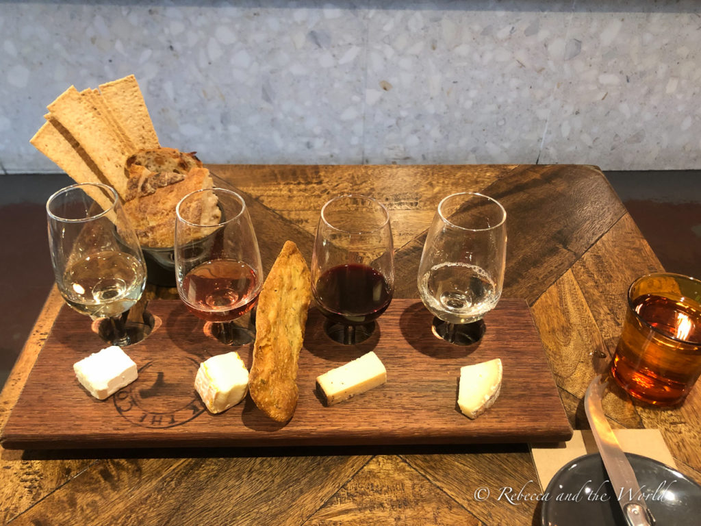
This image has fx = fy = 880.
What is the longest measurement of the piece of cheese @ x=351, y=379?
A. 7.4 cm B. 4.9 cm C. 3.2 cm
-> B
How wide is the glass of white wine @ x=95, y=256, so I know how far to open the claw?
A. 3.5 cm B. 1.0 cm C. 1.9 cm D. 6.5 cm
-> D
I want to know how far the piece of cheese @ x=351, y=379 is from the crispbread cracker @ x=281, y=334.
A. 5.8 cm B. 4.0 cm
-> A
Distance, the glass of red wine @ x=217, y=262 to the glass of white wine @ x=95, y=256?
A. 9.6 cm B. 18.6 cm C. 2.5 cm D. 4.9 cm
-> A
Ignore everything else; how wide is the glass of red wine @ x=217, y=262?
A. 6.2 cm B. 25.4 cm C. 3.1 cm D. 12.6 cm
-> A
